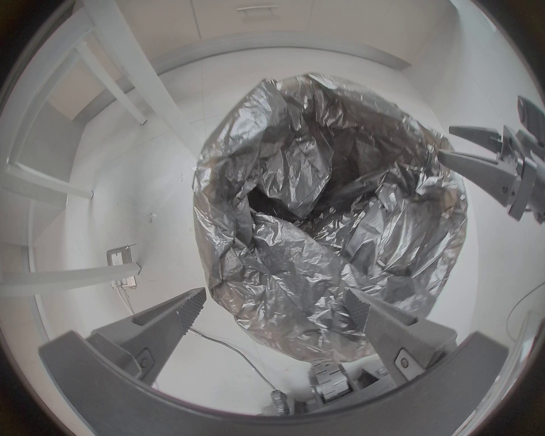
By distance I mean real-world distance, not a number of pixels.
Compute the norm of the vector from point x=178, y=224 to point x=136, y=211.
Around 14.9 centimetres.

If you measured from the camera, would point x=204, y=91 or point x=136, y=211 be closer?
Point x=136, y=211.

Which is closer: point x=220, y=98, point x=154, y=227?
Point x=154, y=227.

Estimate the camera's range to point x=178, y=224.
Around 31.4 centimetres.

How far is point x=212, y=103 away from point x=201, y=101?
Around 4.6 centimetres.

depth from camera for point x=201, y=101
Around 36.9 centimetres.

